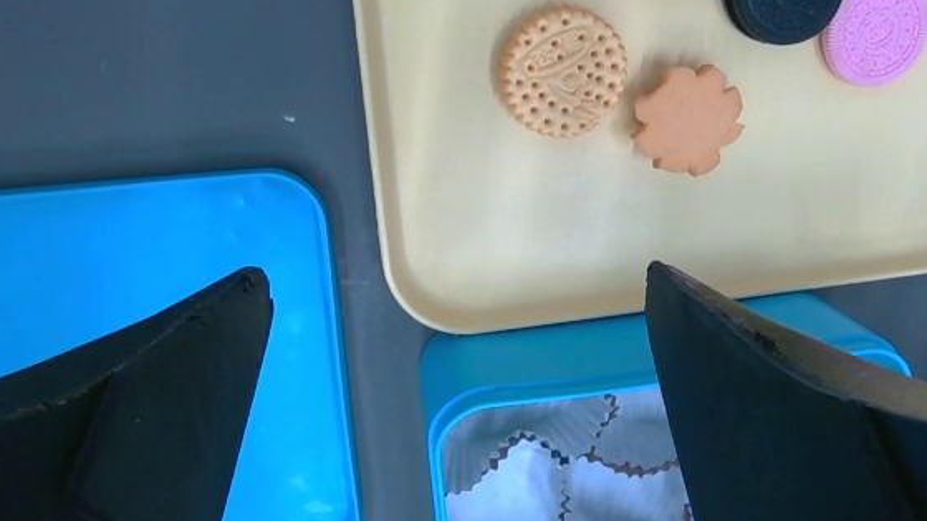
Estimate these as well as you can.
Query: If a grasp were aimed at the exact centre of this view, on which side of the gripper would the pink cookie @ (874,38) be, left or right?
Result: right
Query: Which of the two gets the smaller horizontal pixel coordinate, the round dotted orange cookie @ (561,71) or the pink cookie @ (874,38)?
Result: the round dotted orange cookie
